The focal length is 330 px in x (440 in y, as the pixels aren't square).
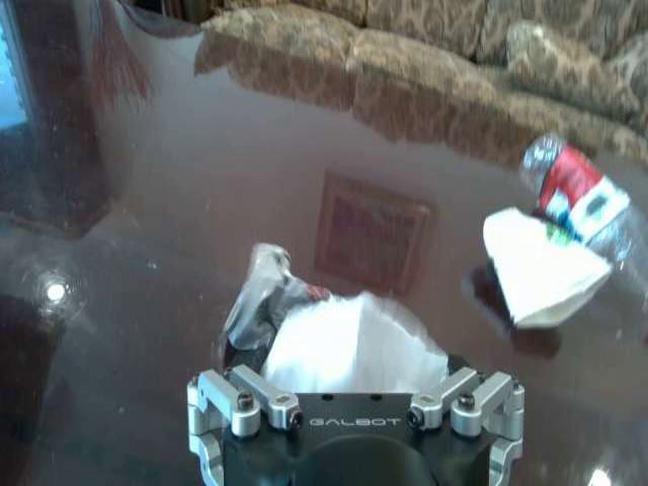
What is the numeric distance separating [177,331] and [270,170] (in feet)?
0.717

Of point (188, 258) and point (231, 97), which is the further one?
point (231, 97)

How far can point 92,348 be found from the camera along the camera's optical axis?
22.5 centimetres

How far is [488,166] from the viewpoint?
0.570 m

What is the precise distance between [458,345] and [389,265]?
91mm

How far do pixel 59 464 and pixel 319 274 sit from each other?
206 millimetres

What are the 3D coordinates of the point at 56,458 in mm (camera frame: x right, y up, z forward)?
(-151, -87, 180)

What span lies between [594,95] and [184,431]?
4.853ft

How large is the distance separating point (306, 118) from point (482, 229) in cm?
30.5

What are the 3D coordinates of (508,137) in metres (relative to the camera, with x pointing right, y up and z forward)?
(0.382, 0.175, 0.702)

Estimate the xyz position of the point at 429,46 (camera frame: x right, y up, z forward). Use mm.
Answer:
(448, 672, 1470)

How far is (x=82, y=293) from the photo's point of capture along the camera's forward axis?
0.252 m

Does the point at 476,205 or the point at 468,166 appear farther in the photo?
the point at 468,166

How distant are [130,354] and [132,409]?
3.4 centimetres

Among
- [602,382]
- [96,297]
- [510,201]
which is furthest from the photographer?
[510,201]

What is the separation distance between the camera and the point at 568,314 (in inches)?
12.74

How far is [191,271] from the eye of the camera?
0.288m

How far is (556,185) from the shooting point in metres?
0.456

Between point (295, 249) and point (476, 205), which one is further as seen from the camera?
point (476, 205)

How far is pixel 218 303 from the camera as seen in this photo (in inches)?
10.70

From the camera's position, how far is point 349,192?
426 millimetres

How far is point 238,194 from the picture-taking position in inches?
14.81

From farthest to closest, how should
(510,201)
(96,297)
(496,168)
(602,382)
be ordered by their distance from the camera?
(496,168) → (510,201) → (602,382) → (96,297)
